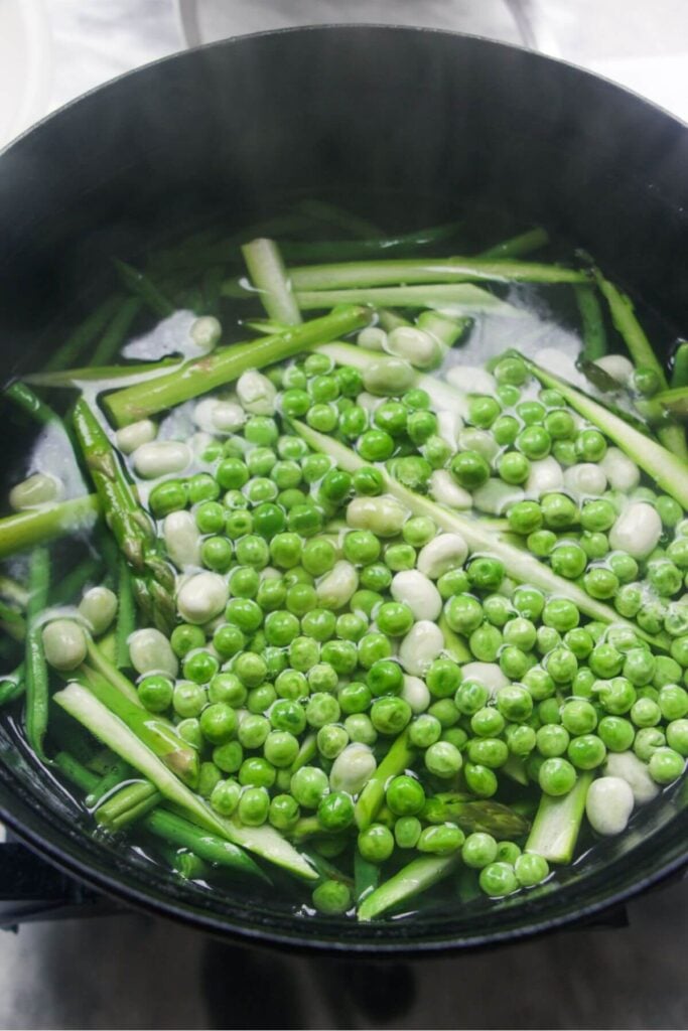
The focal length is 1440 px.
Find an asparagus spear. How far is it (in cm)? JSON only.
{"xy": [477, 533], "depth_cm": 39.5}
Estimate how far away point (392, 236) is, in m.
0.456
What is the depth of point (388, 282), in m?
0.440
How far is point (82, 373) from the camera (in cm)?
42.5
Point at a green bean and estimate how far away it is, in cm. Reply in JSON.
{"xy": [36, 652], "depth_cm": 38.4}
